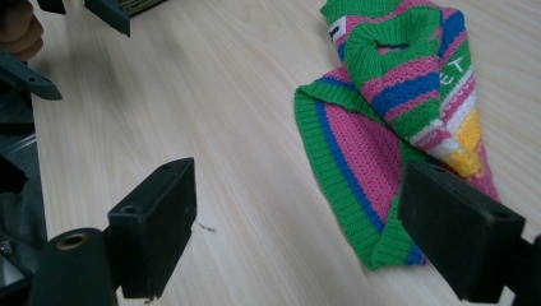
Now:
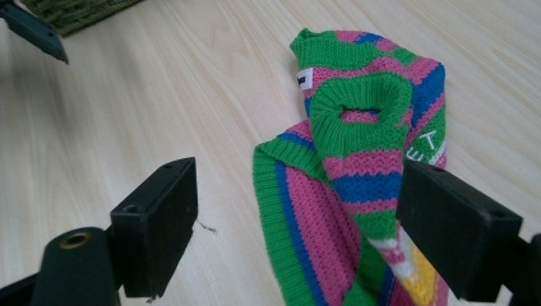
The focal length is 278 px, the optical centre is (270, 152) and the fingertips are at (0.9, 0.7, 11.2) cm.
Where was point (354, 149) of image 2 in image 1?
[392, 66]
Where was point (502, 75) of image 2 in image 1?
[518, 21]
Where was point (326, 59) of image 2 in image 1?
[356, 8]
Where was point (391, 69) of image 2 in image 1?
[417, 4]
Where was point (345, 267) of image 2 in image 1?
[389, 180]
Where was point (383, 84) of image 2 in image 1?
[411, 17]
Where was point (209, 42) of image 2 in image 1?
[245, 18]
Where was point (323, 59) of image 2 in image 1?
[354, 9]
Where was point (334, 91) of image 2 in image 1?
[367, 31]
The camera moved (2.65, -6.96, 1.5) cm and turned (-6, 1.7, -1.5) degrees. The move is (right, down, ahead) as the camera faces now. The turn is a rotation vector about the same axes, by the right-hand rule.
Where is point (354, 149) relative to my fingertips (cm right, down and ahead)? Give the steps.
In image 1: (392, 66)
Lens distortion: small
With the camera's turn undone = (392, 66) rotated by (6, -1.7, 1.5) degrees = (389, 38)
Parallax in y = 38 - 149 = -111 px
Pixels from centre = 38 - 152 = -114 px
Depth = (focal length * move down - pixels from centre * move ahead) / parallax = (278 * (-6.96) - (-114) * 1.5) / (-111) = (-1934.88 - (-171)) / (-111) = -1763.88 / (-111) = 15.9 cm
Right of the camera = (x - centre x) * depth / focal length = (354 - 270) * 15.9 / 278 = 4.8 cm
Down from the camera = (y - centre y) * depth / focal length = (149 - 152) * 15.9 / 278 = -0.2 cm
From the fingertips = (right, down, depth) - fingertips = (4.8, -0.2, 15.9) - (0.9, 0.7, 11.2) = (3.9, -0.9, 4.7) cm
If I closed now, would that point be between the fingertips? no
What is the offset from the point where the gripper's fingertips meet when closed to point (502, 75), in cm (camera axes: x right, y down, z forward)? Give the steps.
In image 1: (518, 21)
Lens distortion: small
With the camera's turn undone = (518, 21) rotated by (6, -1.7, 1.5) degrees = (520, -6)
Parallax in y = -6 - 75 = -81 px
Pixels from centre = -6 - 152 = -158 px
Depth = (focal length * move down - pixels from centre * move ahead) / parallax = (278 * (-6.96) - (-158) * 1.5) / (-81) = (-1934.88 - (-237)) / (-81) = -1697.88 / (-81) = 21.0 cm
Right of the camera ≈ 17.7 cm
Down from the camera ≈ -5.8 cm
From the fingertips = (right, down, depth) - fingertips = (17.7, -5.8, 21.0) - (0.9, 0.7, 11.2) = (16.8, -6.5, 9.8) cm
If I closed now, would that point be between the fingertips? no
